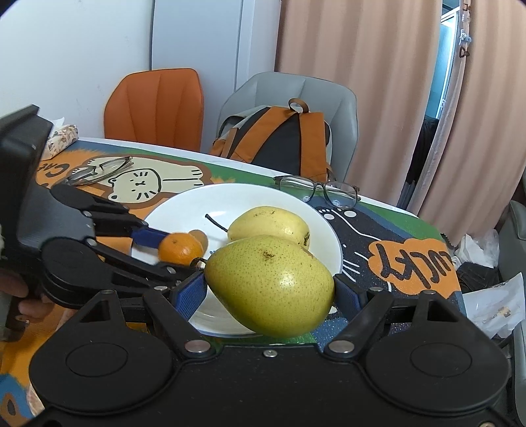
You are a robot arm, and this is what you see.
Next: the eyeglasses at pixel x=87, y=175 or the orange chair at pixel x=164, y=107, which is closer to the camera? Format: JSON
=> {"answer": "eyeglasses"}
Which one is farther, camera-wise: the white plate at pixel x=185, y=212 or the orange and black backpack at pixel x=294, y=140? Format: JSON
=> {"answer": "orange and black backpack"}
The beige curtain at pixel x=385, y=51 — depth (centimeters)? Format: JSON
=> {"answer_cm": 100.1}
